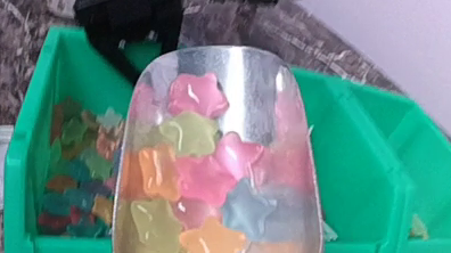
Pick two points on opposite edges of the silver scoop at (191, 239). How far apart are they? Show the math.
Real size ≈ 5.7 cm
Endpoints: (113, 239), (321, 239)
Size in the image = 321 - 113 = 208 px
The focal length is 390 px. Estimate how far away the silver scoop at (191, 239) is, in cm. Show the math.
Depth = focal length × real size / size in the image = 390 × 5.7 / 208 = 10.7 cm
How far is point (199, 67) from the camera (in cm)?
13.0
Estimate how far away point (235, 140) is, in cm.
11.6
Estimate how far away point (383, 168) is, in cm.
25.9
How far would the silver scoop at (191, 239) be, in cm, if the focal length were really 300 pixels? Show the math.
Depth = focal length × real size / size in the image = 300 × 5.7 / 208 = 8.2 cm
